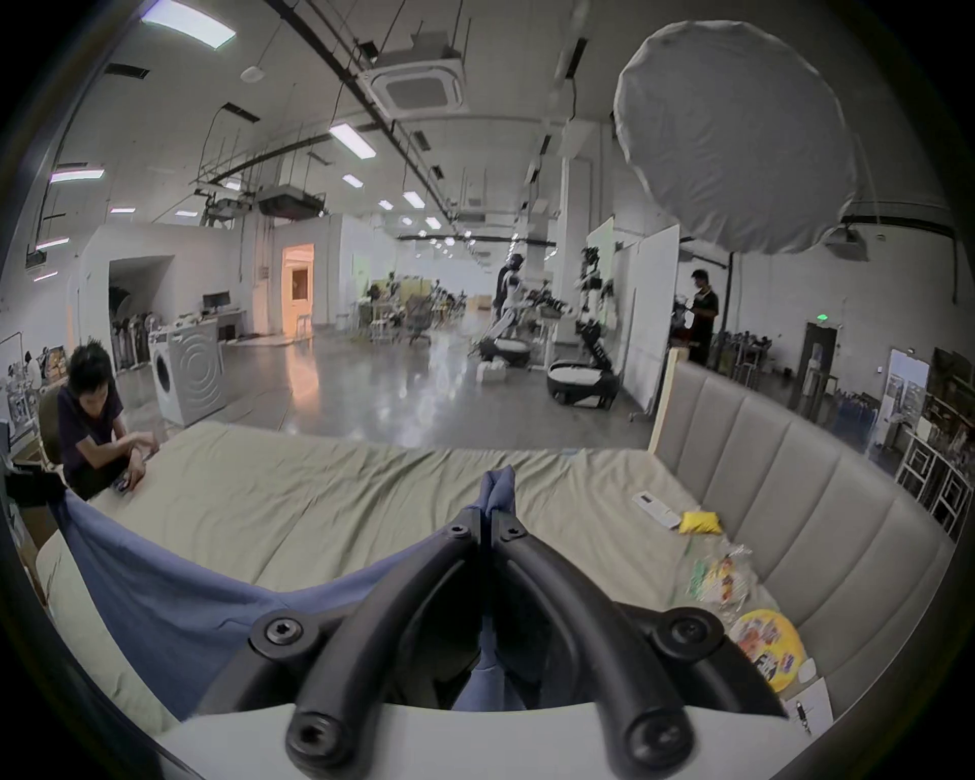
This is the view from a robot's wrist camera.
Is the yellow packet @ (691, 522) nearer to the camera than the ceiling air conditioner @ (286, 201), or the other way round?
the yellow packet
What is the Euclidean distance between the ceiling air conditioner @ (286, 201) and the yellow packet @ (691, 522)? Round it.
roughly 7.73 m
